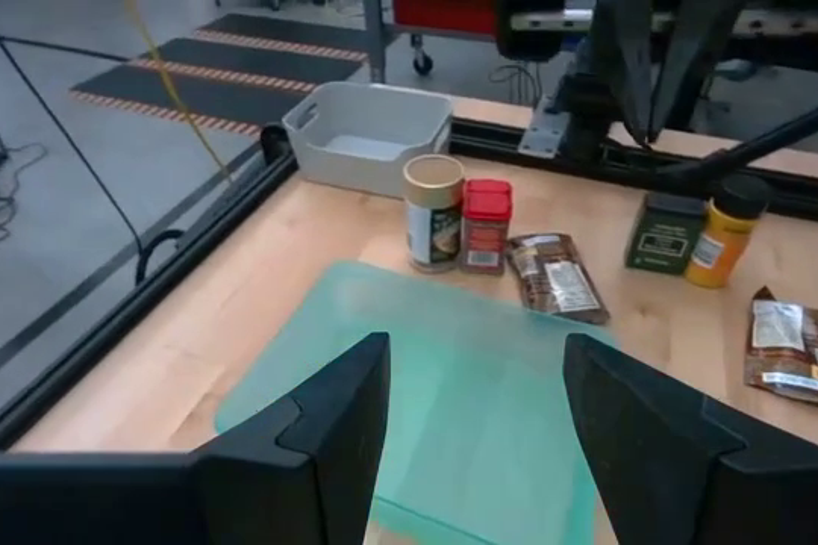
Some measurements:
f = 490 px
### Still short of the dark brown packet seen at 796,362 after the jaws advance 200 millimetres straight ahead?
Yes

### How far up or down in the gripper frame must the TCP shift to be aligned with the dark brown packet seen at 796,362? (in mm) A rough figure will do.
Down: 161 millimetres

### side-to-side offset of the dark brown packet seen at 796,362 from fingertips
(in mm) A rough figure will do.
Right: 310 millimetres

